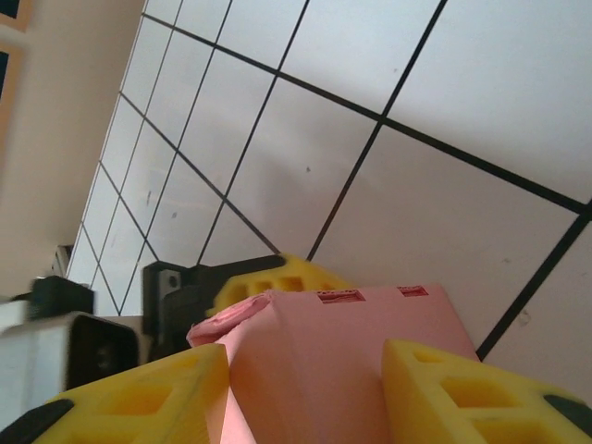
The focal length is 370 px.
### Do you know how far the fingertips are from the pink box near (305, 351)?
~0.6 centimeters.

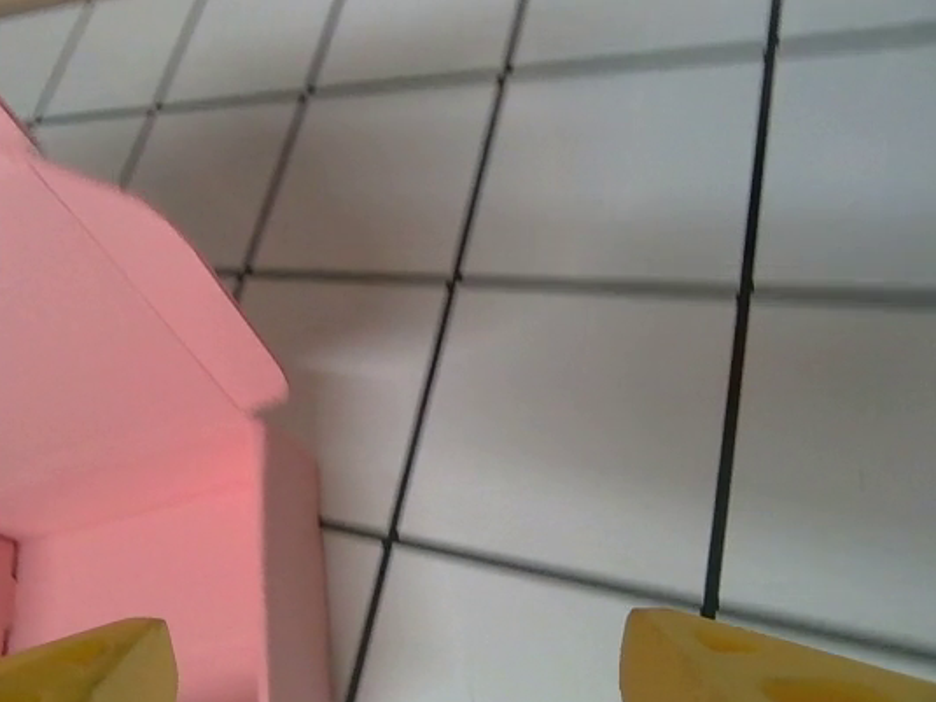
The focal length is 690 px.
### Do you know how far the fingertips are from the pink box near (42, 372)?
~16.0 centimeters.

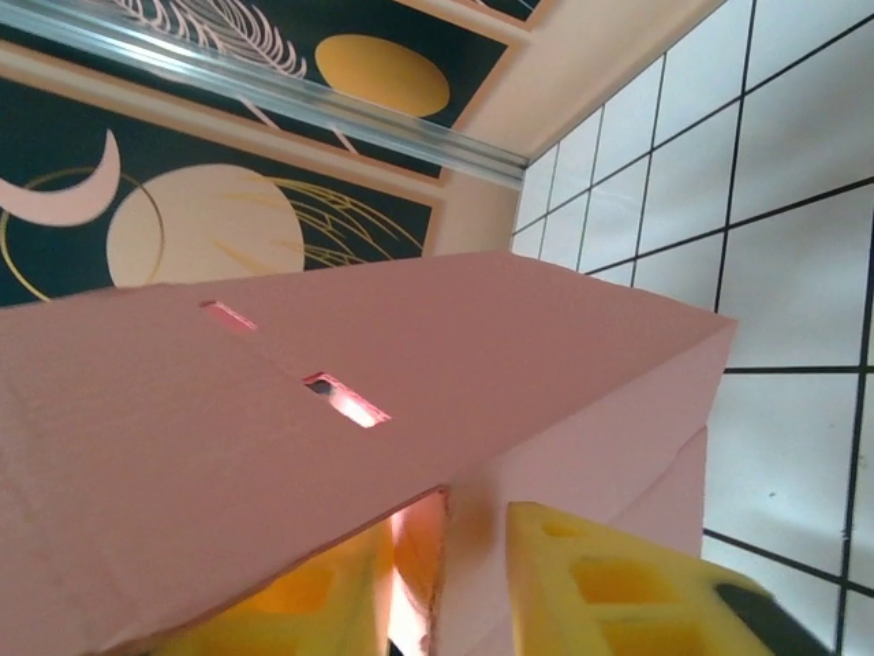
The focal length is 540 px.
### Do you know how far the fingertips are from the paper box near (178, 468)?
~4.5 centimeters.

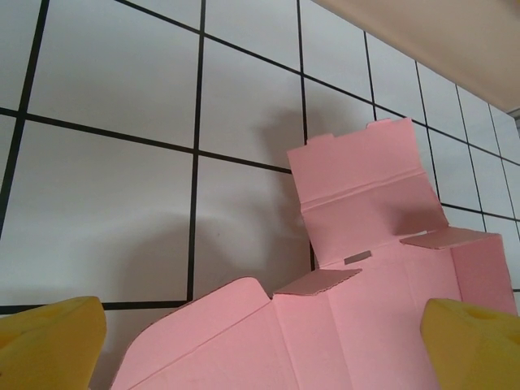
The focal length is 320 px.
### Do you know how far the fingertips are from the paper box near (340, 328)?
~15.1 centimeters.

